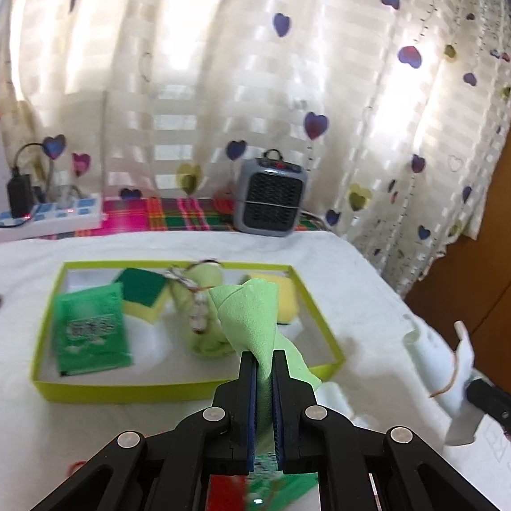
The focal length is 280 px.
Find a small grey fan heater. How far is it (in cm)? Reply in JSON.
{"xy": [272, 185], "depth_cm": 42.3}
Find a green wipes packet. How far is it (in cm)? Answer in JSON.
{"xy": [88, 322], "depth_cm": 21.5}
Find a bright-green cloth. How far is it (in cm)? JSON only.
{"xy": [247, 307], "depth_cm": 12.5}
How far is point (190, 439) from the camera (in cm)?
6.6
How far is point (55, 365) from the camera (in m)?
0.189
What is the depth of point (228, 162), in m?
0.493
